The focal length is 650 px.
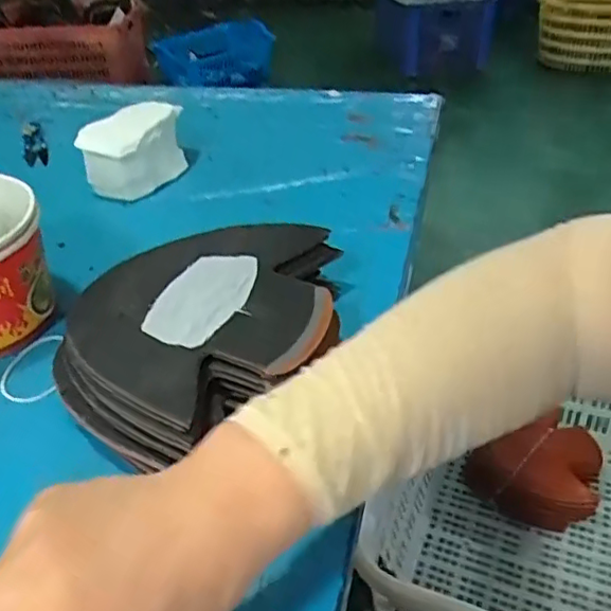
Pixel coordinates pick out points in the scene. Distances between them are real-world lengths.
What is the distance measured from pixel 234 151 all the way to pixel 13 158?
0.797 ft

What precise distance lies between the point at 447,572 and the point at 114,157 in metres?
0.87

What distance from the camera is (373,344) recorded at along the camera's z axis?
28.1cm

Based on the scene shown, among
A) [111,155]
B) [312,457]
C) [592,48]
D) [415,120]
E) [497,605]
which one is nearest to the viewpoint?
[312,457]

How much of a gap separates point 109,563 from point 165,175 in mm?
482

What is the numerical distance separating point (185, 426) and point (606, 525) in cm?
107.1

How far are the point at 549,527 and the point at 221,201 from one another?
0.89 m

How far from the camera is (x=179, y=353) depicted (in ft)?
1.22

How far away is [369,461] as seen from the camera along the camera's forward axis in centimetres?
25.5

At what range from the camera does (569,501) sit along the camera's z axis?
1.11 metres

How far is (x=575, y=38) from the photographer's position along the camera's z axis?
8.294ft

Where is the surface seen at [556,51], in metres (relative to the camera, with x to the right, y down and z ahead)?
(1.003, -1.016, 2.592)

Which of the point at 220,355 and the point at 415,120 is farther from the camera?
the point at 415,120

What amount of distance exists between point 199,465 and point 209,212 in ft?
1.30

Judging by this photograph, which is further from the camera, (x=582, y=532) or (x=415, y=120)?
(x=582, y=532)

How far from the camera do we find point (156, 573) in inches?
8.14

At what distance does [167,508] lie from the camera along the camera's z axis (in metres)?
0.23

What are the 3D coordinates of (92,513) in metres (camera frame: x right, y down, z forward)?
(-0.073, 0.071, 0.221)

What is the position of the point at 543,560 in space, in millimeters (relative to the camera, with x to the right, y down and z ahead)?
(411, 440, 1118)

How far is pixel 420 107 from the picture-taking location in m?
0.75

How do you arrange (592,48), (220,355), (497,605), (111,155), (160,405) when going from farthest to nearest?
(592,48), (497,605), (111,155), (220,355), (160,405)

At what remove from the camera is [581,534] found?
3.743 feet
